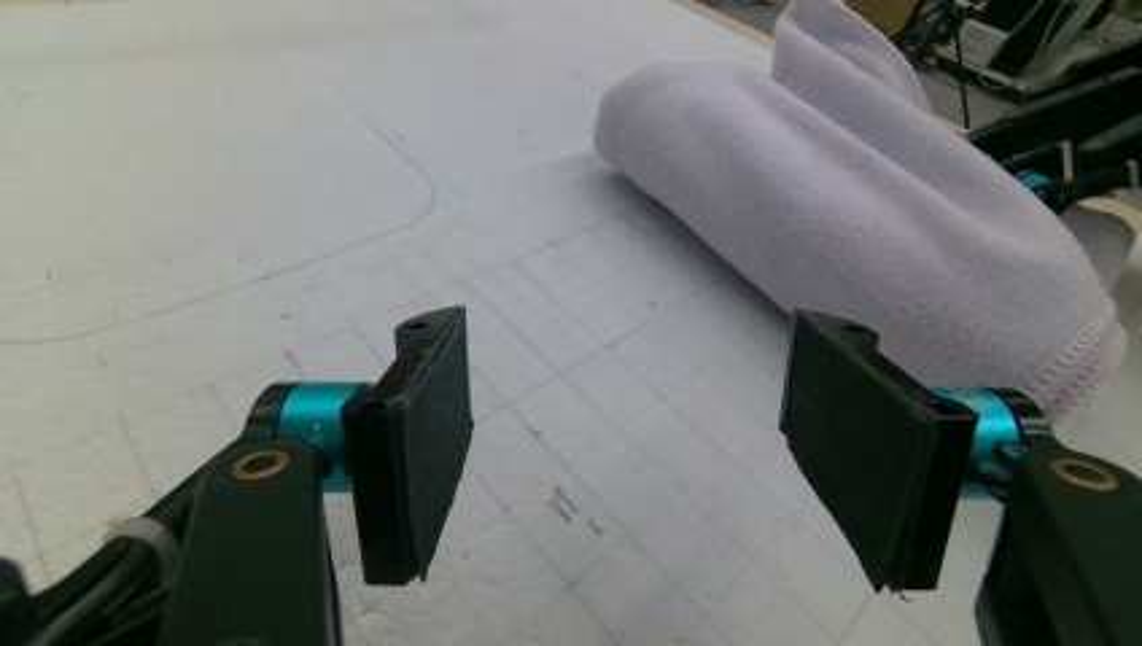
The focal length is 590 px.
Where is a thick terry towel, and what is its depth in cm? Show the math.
Position in the image: (855, 208)
Edges: (705, 65), (1091, 389)
Span in the image = √((1091 − 705)² + (389 − 65)²) = 504 px
True span ≈ 16.7 cm
Depth = focal length × true span ÷ span in the image = 590 × 16.7 ÷ 504 = 19.5 cm
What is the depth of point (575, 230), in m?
0.226
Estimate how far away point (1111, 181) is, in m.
0.217
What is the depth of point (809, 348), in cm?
9.7
